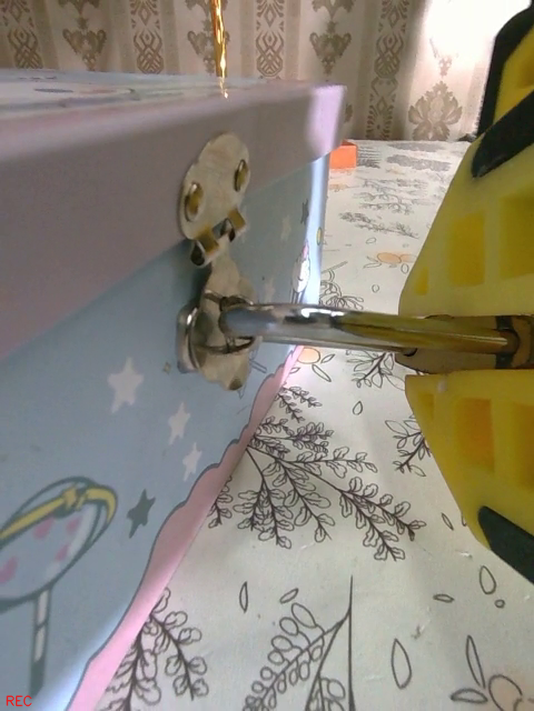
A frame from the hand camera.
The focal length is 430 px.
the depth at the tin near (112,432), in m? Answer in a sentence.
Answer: The distance from the camera to the tin near (112,432) is 0.056 m.
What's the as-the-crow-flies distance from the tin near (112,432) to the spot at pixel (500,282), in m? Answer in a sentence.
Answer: The 3D distance between the tin near (112,432) and the spot at pixel (500,282) comes to 0.055 m.
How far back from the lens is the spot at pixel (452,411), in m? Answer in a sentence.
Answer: From the lens, the spot at pixel (452,411) is about 0.071 m away.
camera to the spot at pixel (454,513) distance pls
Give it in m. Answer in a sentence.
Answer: The range from the camera to the spot at pixel (454,513) is 0.092 m.
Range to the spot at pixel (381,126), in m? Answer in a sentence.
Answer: In this image, the depth of the spot at pixel (381,126) is roughly 0.550 m.
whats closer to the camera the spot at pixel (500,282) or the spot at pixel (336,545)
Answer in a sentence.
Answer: Of the spot at pixel (500,282) and the spot at pixel (336,545), nearest the camera position is the spot at pixel (500,282).
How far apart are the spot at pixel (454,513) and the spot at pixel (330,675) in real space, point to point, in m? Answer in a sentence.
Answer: A straight line from the spot at pixel (454,513) to the spot at pixel (330,675) would be 0.042 m long.
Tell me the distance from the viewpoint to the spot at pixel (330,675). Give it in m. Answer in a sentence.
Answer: The z-distance from the camera to the spot at pixel (330,675) is 0.067 m.
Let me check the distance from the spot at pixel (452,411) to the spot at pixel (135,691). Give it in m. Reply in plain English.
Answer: Straight-line distance, the spot at pixel (452,411) to the spot at pixel (135,691): 0.066 m.
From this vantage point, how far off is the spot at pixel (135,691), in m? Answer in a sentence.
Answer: From where the picture was taken, the spot at pixel (135,691) is about 0.065 m away.
